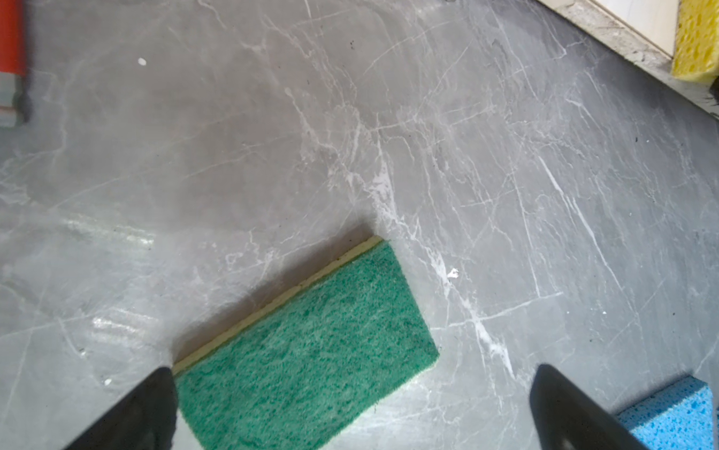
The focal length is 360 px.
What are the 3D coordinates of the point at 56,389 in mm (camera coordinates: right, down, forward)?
(-129, 65, 160)

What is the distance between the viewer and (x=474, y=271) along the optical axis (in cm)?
22.5

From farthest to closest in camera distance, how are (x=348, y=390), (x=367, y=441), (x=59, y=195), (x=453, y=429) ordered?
(x=453, y=429), (x=367, y=441), (x=348, y=390), (x=59, y=195)

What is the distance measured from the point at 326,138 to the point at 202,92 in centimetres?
6.1

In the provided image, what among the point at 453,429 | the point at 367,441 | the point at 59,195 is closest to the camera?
the point at 59,195

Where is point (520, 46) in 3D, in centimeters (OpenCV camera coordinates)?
(9.9, -10.3, 21.1)

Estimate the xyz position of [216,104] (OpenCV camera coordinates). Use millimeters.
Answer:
(-66, -53, 161)

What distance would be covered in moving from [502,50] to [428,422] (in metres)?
0.214

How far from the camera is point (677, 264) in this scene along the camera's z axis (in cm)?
29.1

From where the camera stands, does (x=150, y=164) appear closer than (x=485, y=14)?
Yes

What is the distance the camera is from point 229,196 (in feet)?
0.557

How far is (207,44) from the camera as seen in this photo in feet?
0.508

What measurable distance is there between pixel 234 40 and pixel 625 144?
0.874ft

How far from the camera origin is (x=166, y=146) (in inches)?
6.17

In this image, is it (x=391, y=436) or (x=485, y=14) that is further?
(x=391, y=436)

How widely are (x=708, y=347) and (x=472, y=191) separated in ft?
0.909

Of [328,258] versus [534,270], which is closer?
[328,258]

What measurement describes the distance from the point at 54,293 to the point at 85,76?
8.6 centimetres

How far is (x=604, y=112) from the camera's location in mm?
242

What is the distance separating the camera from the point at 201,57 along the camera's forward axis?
0.155 m

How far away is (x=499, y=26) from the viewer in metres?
0.204

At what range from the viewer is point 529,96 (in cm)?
21.9

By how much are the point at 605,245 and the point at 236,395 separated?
25.4 centimetres
